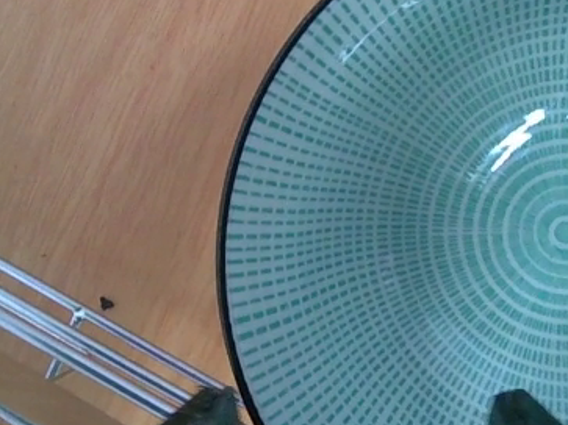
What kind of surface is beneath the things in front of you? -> It is a light brown surface with a wood grain.
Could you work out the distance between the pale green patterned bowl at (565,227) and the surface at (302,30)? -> about 75 mm
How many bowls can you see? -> There is one bowl in view.
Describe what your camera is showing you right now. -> A large, glossy pale green bowl with rings of small dashes and a dark rim fills the right side of the view. It is above a light brown wood-grain surface, with shiny metal bars at the lower left and a small dark speck near them. Dark tips, probably my gripper's, show at the bottom edge.
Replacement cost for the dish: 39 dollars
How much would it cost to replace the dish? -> 39 dollars
